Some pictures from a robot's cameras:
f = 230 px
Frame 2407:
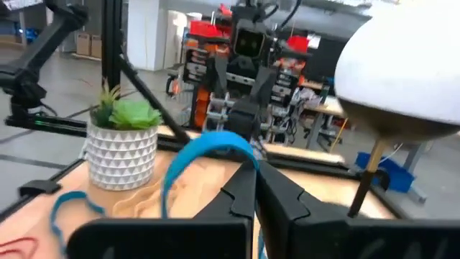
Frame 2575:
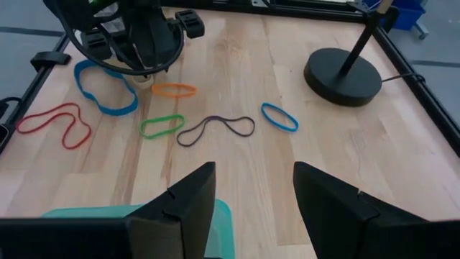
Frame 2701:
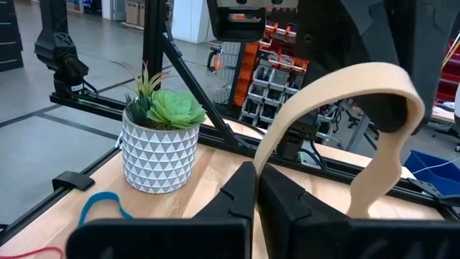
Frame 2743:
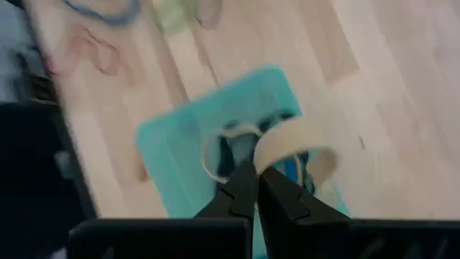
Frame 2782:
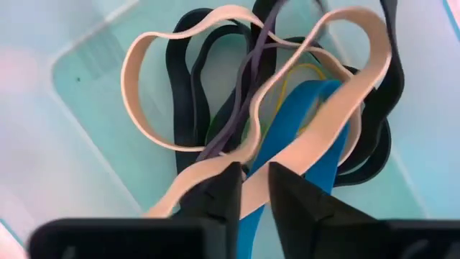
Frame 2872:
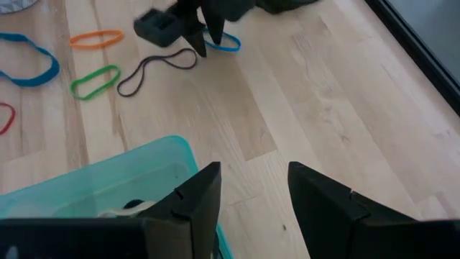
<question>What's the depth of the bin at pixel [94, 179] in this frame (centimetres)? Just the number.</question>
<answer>25.5</answer>
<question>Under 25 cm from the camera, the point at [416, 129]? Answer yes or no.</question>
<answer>no</answer>
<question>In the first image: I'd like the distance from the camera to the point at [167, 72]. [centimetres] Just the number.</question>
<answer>562.4</answer>
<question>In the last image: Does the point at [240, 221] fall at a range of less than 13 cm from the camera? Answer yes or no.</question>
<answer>no</answer>
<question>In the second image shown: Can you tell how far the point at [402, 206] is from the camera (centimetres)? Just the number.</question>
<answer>33.4</answer>
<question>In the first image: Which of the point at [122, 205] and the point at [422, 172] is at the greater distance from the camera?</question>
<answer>point at [422, 172]</answer>
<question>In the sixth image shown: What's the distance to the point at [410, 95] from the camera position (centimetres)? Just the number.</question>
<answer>36.8</answer>
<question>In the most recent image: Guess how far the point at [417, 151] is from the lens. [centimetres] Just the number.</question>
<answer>33.0</answer>
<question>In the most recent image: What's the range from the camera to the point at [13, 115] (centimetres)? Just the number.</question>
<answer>30.1</answer>
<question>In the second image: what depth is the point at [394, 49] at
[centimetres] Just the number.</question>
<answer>56.2</answer>
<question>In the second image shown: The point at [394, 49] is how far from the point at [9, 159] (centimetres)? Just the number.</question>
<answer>78.1</answer>
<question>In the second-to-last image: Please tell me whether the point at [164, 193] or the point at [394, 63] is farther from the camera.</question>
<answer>point at [164, 193]</answer>
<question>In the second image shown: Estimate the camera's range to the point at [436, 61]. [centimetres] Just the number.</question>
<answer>216.0</answer>
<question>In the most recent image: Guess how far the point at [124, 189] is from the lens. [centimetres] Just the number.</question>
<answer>27.6</answer>
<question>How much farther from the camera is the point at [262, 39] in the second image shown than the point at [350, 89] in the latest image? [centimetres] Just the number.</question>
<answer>18.1</answer>
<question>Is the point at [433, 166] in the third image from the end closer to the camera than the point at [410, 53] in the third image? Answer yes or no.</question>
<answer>no</answer>
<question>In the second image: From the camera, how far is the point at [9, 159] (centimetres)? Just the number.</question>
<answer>31.1</answer>
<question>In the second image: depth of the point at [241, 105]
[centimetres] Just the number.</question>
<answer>41.5</answer>
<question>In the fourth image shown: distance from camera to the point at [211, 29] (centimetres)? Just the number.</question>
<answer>33.3</answer>
